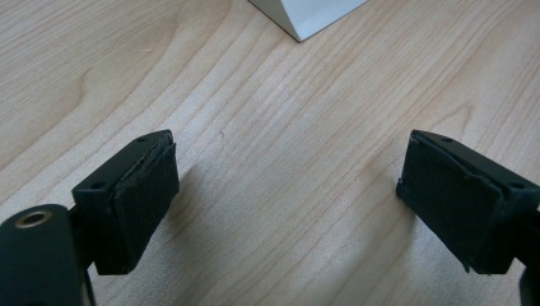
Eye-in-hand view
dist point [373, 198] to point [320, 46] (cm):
7
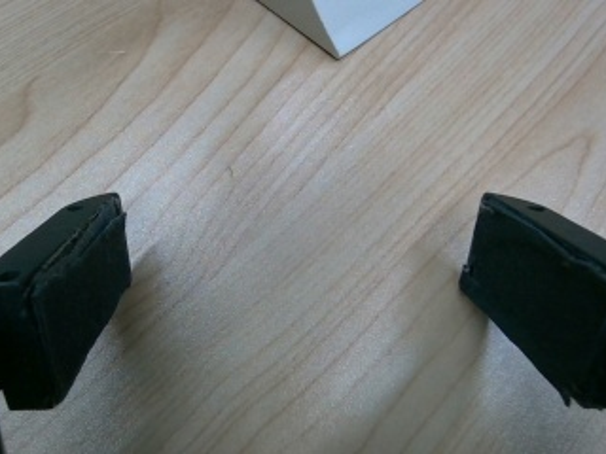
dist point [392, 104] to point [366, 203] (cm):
3
